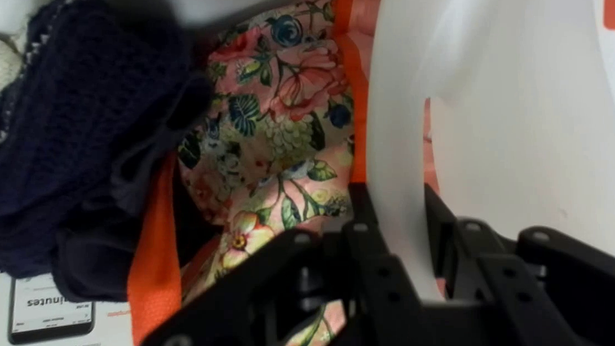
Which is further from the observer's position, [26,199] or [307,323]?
[26,199]

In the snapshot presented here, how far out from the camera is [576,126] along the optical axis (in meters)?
0.191

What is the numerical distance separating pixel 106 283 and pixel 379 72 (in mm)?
294

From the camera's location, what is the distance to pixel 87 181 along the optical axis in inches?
10.70

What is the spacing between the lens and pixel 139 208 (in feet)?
0.917

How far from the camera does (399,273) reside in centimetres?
9.7

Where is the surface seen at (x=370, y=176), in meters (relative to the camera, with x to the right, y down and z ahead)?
(0.024, 0.001, 0.154)

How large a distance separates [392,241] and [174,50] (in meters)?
0.169

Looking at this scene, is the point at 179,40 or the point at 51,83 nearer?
the point at 51,83

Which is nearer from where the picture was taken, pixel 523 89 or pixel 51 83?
pixel 523 89

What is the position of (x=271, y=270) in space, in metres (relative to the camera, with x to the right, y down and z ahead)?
(-0.009, 0.025, 0.105)

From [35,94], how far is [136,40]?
0.218 feet

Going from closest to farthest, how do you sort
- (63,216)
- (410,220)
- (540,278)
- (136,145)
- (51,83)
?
(540,278)
(410,220)
(51,83)
(136,145)
(63,216)

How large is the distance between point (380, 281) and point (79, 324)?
78.1 centimetres

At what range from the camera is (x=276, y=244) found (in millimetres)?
117

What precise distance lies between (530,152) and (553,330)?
132 millimetres

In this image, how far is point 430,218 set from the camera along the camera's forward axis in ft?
0.479

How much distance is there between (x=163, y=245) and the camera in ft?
0.853

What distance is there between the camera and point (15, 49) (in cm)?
28.7

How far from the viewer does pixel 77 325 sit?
0.713 m

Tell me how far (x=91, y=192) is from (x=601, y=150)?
0.305 meters

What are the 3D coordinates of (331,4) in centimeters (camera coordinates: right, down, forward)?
(1.5, -10.7, 25.5)

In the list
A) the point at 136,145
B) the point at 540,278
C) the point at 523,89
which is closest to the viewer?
the point at 540,278
